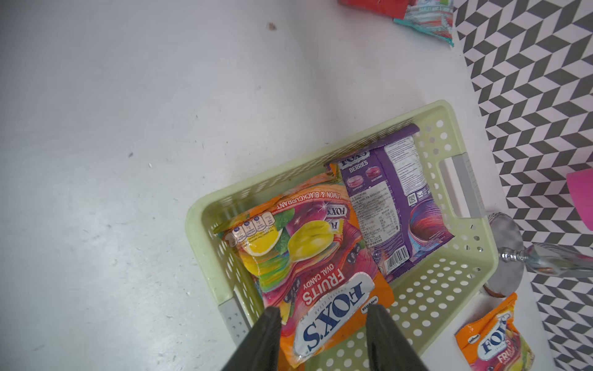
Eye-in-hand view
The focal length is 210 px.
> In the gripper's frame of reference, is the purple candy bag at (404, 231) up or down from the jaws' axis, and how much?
down: 2.3 in
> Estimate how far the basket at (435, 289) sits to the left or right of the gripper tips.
right: 5.8 in
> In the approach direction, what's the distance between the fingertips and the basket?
4.7 in
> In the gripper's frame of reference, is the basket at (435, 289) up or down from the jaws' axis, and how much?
down: 4.9 in
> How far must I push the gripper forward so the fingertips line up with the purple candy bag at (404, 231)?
5.5 in
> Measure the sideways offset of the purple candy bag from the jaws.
right: 4.1 in
